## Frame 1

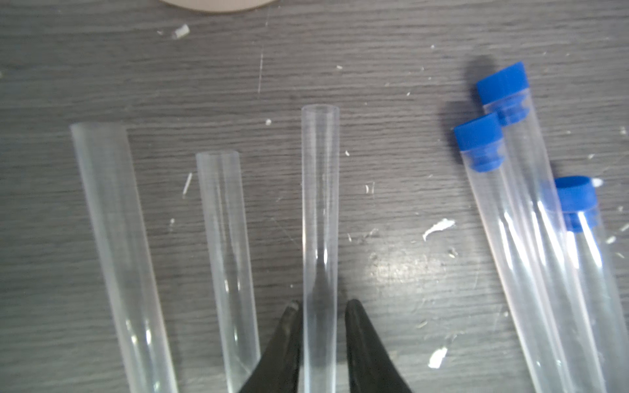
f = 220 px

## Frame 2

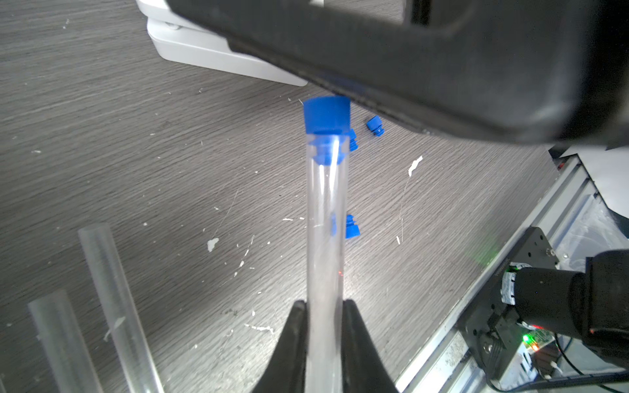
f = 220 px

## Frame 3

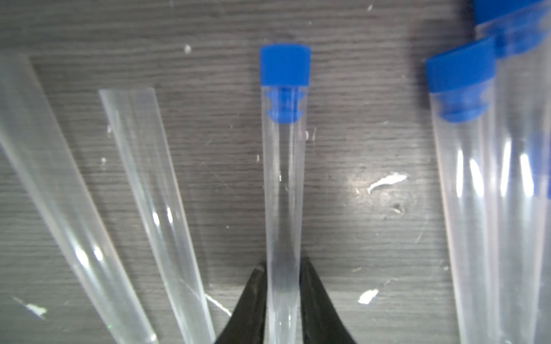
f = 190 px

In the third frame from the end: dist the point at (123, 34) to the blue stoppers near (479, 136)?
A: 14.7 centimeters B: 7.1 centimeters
A

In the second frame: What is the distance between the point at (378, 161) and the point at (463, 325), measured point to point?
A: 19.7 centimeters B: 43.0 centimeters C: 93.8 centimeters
A

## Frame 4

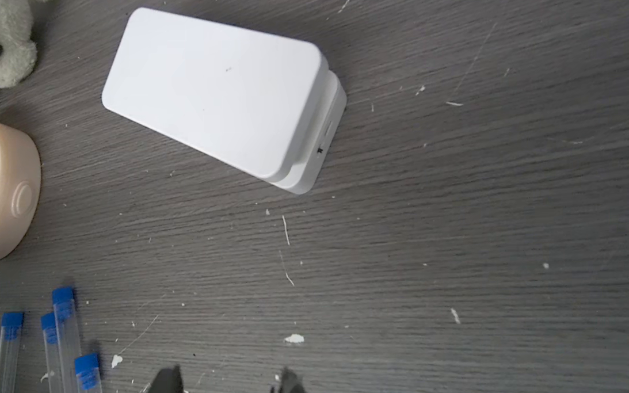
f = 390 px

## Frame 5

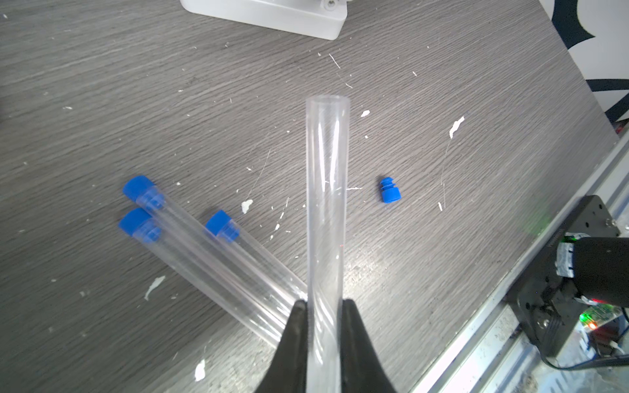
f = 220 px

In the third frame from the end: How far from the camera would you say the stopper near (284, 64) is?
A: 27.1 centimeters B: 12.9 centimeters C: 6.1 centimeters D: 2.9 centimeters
C

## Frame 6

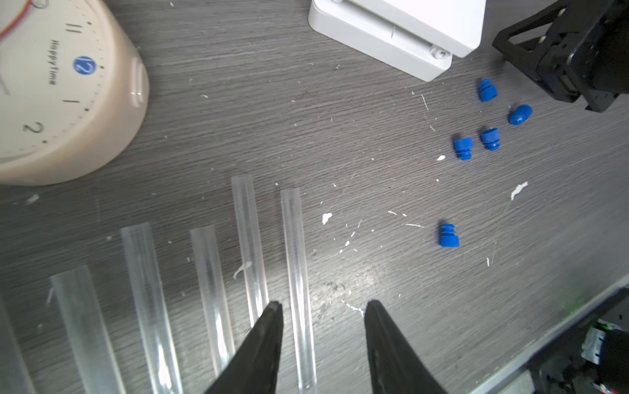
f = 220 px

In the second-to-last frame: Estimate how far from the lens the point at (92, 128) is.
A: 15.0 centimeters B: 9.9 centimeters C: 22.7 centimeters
A

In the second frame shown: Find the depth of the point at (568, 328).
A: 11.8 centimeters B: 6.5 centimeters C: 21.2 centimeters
C

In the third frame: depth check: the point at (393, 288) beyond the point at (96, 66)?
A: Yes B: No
A

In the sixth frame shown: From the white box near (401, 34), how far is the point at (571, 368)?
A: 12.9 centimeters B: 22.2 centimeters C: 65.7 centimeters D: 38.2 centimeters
D

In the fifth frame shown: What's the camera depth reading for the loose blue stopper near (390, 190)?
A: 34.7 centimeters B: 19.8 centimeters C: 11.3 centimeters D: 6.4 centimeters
B

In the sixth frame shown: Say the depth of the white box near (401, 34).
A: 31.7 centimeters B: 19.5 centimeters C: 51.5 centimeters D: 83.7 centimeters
B

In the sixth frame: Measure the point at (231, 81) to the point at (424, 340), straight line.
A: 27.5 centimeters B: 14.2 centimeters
A

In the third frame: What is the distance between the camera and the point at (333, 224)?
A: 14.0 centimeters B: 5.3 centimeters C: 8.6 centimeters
C

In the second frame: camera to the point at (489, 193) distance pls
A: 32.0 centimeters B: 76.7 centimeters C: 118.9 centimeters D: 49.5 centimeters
A

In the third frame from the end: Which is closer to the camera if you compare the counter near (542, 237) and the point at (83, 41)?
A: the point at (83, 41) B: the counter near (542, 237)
B

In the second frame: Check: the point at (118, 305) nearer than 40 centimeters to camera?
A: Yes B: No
A

